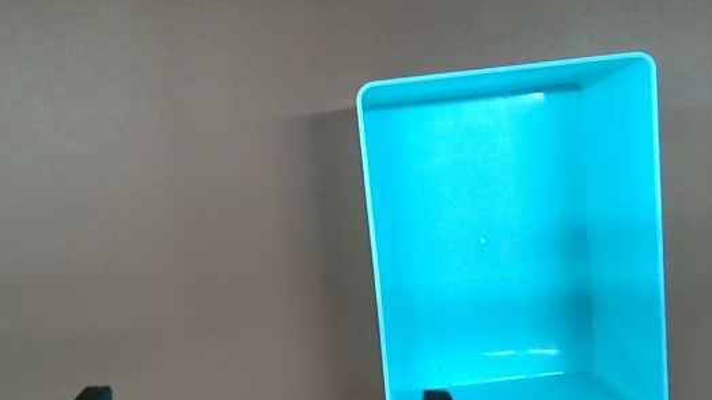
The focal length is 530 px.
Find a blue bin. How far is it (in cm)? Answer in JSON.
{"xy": [514, 177], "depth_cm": 52.7}
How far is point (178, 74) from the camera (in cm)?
52.0
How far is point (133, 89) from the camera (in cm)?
52.2
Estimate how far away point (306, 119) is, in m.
0.524
